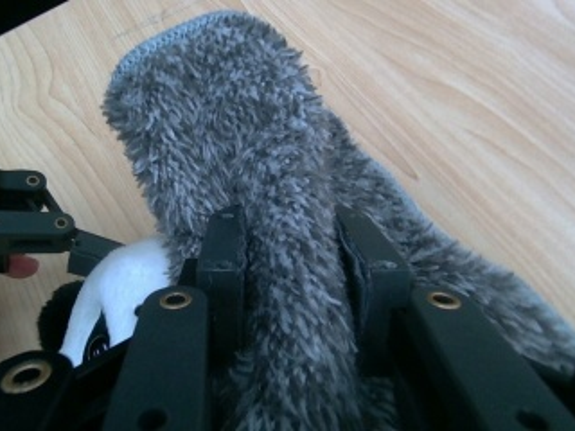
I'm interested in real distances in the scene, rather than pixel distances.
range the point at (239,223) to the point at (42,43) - 32 cm.
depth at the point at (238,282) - 8 cm.
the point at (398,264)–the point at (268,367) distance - 3 cm.
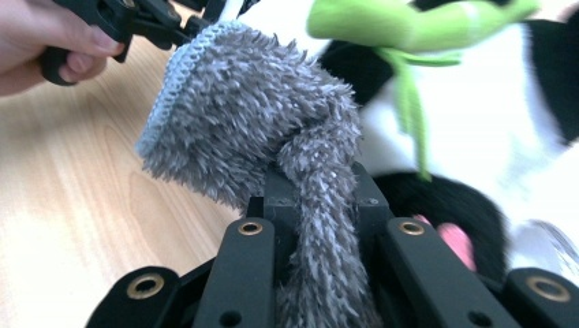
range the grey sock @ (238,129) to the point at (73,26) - 14 cm.
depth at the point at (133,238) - 20 cm.
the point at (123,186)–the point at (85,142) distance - 6 cm.
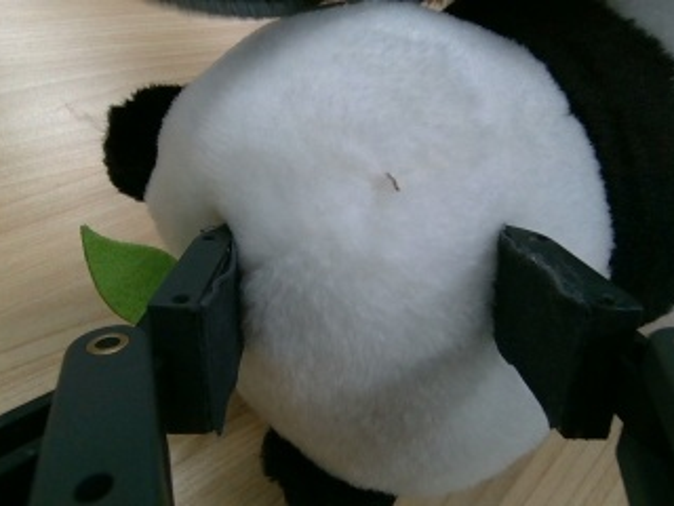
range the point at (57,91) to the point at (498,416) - 25 cm.
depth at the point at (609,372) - 6 cm.
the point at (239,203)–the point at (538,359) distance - 6 cm.
